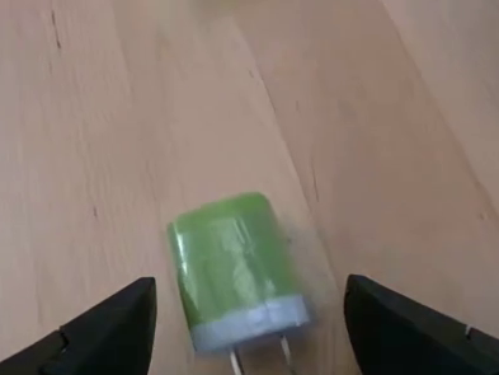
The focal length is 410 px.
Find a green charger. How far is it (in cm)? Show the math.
Position in the image: (231, 285)
Edges: (188, 327), (298, 287)
Size in the image = sqrt((298 - 188)^2 + (327 - 287)^2) = 117 px
True size: about 2.7 cm
Depth = focal length * true size / size in the image = 410 * 2.7 / 117 = 9.5 cm
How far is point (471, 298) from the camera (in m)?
0.108
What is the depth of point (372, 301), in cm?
9.0
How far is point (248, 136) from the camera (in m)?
0.138
